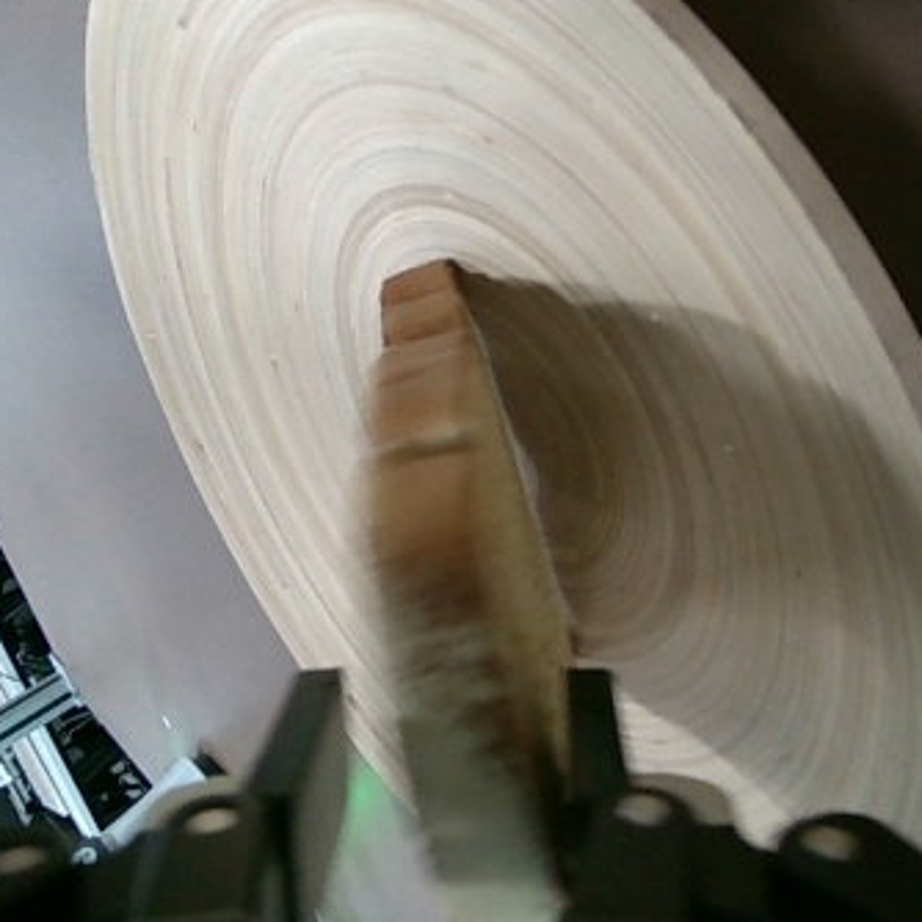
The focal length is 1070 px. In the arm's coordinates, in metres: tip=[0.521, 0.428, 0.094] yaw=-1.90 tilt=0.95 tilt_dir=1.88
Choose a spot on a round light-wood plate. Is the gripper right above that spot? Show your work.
Round light-wood plate: at (376, 59)
Spot straight below the gripper: (742, 502)
Gap right in the picture ≈ -0.104 m
Gap up in the picture ≈ 0.058 m
Picture right, in the arm's axes = (cos(yaw), sin(yaw)) = (cos(-1.90), sin(-1.90)) = (-0.323, -0.946)
Picture up, in the arm's axes = (-sin(yaw), cos(yaw)) = (0.946, -0.323)
Move = gap right × picture right + gap up × picture up = -0.104 × (-0.323, -0.946) + 0.058 × (0.946, -0.323) = (0.088, 0.080) m
Goal = tip + move = (0.521, 0.428) + (0.088, 0.080) = (0.609, 0.508) m
Length of the move = √(0.088² + 0.080²) = 0.119 m
Lined up (within 0.02 m)? 0.119 ≥ 0.02, so no
